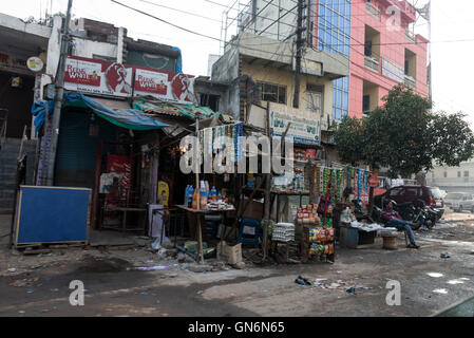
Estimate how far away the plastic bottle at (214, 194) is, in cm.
718.9
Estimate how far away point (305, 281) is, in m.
5.72
